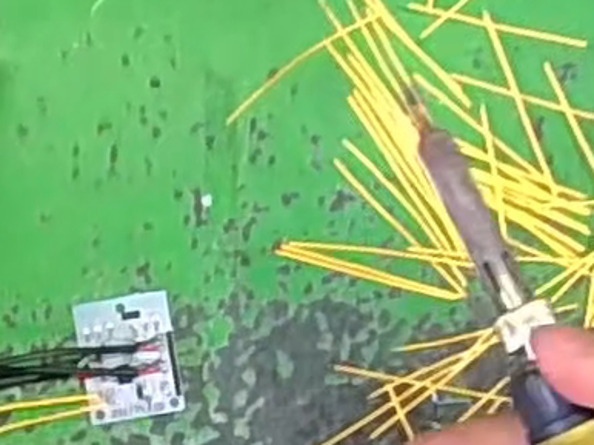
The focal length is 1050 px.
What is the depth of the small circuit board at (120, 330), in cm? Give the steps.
Opposite edges: (119, 296), (140, 419)
True size ≈ 3.3 cm
Apparent size = √((140 - 119)² + (419 - 296)²) = 125 px
Distance from the camera = focal length · true size / apparent size = 1050 · 3.3 / 125 = 27.7 cm
